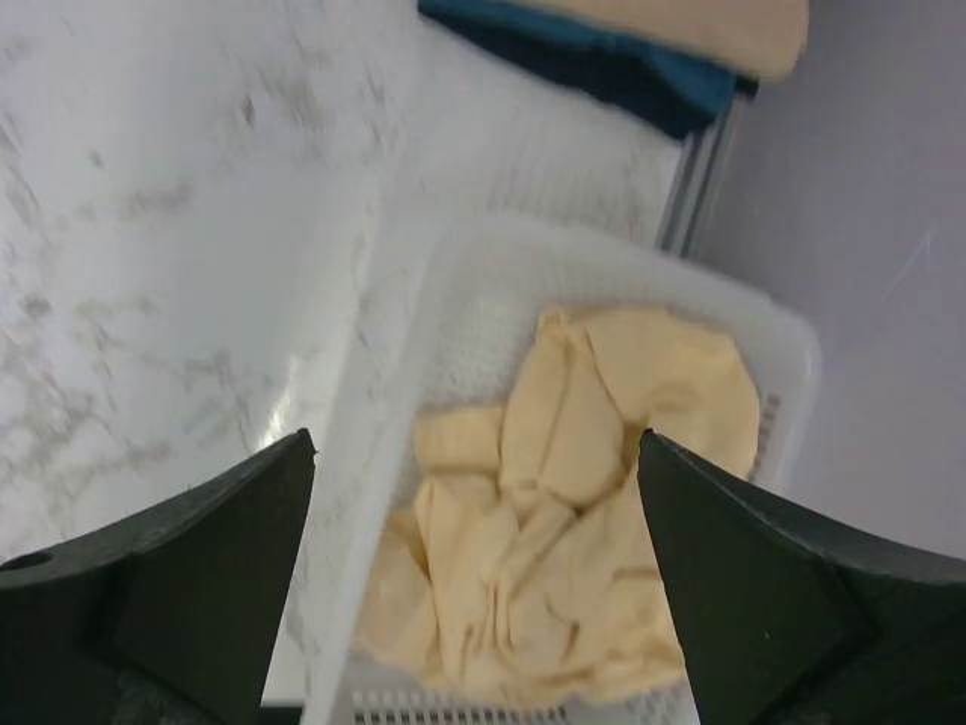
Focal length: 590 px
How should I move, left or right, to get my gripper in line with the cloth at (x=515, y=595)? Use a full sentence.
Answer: In the photo, the cloth at (x=515, y=595) is found to the right of the gripper.
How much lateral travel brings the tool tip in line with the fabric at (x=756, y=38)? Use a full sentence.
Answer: To line the gripper up with the fabric at (x=756, y=38), it needs to move 163 mm to the right.
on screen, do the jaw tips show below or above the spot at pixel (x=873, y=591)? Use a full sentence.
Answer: The jaw tips appear above the spot at pixel (x=873, y=591) in the shot.
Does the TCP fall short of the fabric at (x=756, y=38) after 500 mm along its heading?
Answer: No.
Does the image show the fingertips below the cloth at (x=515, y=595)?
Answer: No.
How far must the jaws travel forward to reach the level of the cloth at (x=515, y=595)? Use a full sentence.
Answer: Projected onto the approach axis, the distance from the fingertips to the cloth at (x=515, y=595) comes to 48 mm.
